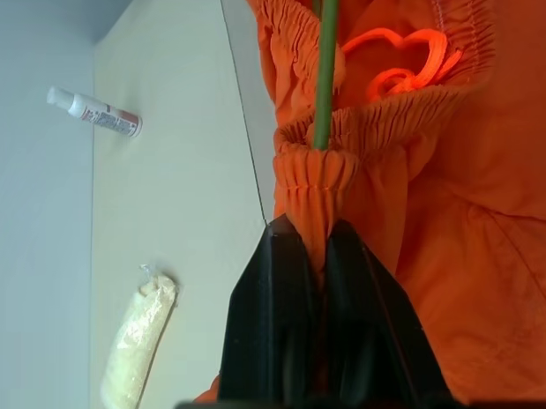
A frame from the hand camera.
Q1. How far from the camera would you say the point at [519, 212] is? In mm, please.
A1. 199 millimetres

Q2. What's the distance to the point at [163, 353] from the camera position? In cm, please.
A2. 42.5 centimetres

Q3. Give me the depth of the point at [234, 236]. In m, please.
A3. 0.387 metres

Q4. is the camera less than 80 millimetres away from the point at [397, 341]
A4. Yes

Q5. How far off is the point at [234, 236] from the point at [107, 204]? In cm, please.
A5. 34.0 centimetres

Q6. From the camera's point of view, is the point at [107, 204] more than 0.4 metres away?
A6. Yes

